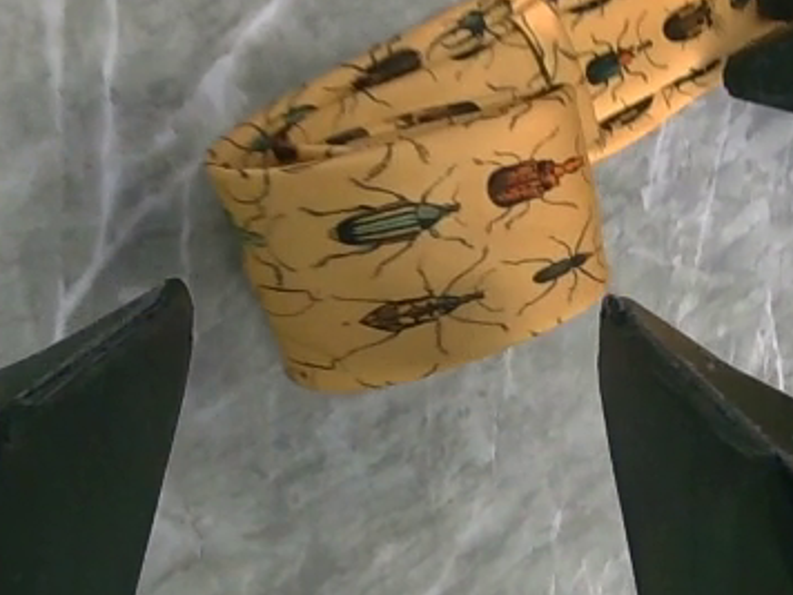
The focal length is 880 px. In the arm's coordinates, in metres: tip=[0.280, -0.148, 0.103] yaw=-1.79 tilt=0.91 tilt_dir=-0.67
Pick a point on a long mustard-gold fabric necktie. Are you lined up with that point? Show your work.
Long mustard-gold fabric necktie: pixel (408, 197)
Going straight down, the gripper lands at: (291, 269)
Error right in the image ≈ 0.021 m
Error up in the image ≈ 0.016 m
Image right, in the arm's axes = (cos(yaw), sin(yaw)) = (cos(-1.79), sin(-1.79)) = (-0.217, -0.976)
Image up, in the arm's axes = (-sin(yaw), cos(yaw)) = (0.976, -0.217)
Move = error right × image right + error up × image up = 0.021 × (-0.217, -0.976) + 0.016 × (0.976, -0.217) = (0.011, -0.024) m
Goal = tip + move = (0.280, -0.148) + (0.011, -0.024) = (0.291, -0.172) m
Length of the move = √(0.011² + (-0.024)²) = 0.026 m
Lined up (within 0.02 m)? 0.026 ≥ 0.02, so no
